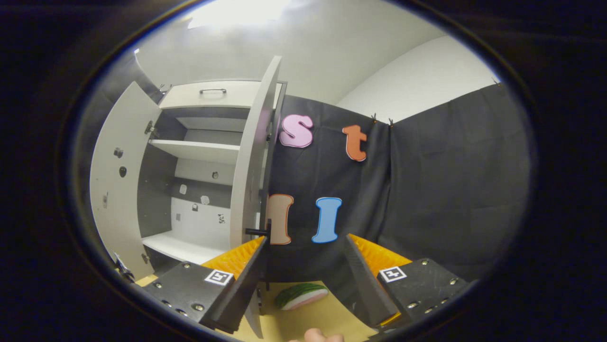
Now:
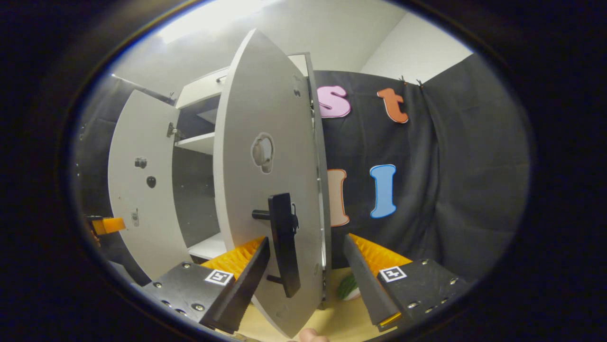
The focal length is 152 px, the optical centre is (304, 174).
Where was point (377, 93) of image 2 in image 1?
[343, 129]
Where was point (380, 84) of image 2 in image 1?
[349, 120]
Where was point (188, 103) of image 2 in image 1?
[172, 106]
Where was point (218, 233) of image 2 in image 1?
[170, 231]
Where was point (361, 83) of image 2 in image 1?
[330, 117]
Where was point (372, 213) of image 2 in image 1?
[314, 238]
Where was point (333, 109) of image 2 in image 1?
[295, 138]
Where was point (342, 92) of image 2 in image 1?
[309, 123]
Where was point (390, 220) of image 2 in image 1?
[330, 246]
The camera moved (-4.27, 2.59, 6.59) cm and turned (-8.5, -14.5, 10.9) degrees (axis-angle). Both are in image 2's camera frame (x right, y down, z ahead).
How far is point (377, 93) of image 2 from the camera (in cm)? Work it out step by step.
Match in image 1: (343, 129)
Lens distortion: too large to triangulate
Depth ≈ 68.9 cm
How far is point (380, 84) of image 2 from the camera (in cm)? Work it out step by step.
Match in image 1: (349, 120)
Lens distortion: too large to triangulate
Depth ≈ 69.3 cm
